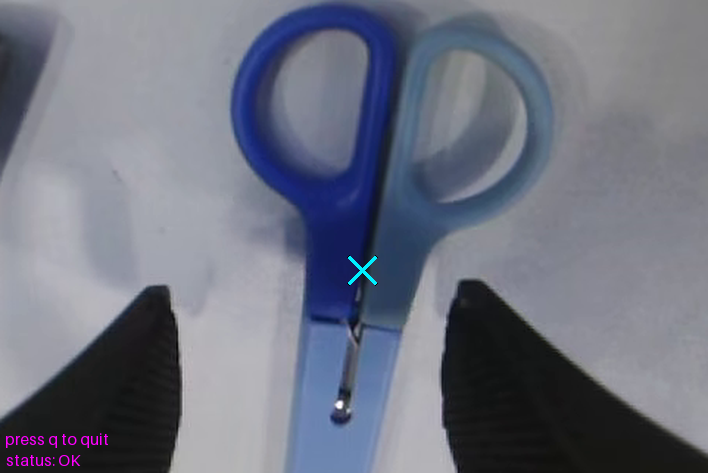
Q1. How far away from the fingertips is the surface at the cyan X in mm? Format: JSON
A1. {"value_mm": 13}

